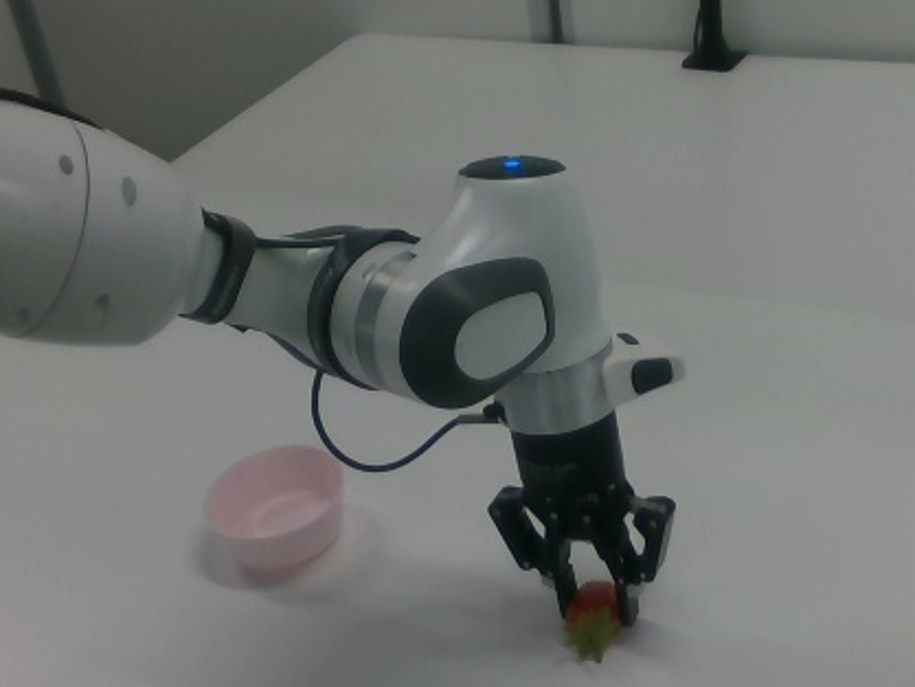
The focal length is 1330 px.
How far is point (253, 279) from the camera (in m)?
0.82
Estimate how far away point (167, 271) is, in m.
0.64
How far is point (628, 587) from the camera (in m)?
0.96
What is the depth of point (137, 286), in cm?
63.4
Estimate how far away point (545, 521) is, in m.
0.95
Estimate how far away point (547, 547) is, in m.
0.96
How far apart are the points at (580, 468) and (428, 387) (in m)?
0.16
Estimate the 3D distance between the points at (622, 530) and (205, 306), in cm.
34.8
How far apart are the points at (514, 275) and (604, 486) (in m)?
0.19
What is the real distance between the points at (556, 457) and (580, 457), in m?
0.02
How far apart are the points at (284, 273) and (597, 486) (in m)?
0.26
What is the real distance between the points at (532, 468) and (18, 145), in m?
0.43
